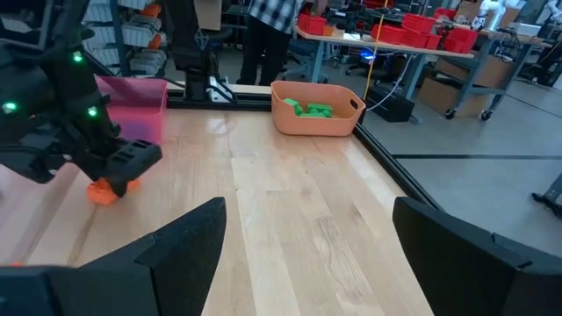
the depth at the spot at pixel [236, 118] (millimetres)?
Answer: 653 mm.
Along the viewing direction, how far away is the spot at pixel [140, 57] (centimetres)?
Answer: 269.1 cm.
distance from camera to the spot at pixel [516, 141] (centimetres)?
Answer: 296.7 cm.
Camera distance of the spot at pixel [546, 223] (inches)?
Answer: 73.6 in.
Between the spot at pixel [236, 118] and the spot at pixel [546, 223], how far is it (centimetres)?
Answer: 228.4 cm.
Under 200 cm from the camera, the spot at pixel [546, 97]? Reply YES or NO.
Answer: NO.
